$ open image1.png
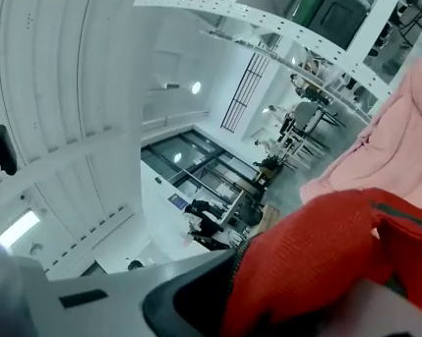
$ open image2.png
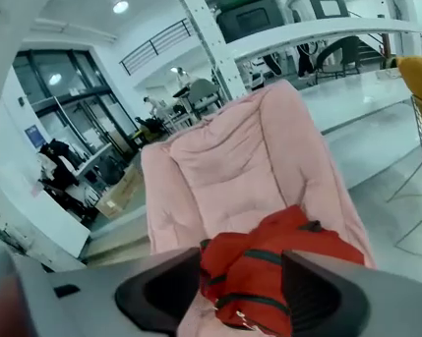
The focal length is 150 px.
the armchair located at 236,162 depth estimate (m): 0.50
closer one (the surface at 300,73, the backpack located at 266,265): backpack located at 266,265
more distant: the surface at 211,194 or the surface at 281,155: surface at 211,194
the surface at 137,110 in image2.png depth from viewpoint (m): 5.09
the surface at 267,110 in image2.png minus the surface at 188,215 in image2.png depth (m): -0.14
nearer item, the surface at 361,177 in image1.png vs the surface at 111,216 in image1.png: surface at 361,177 in image1.png
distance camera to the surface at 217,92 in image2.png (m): 2.25
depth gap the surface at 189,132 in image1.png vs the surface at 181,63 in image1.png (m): 1.86
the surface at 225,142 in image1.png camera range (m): 6.08
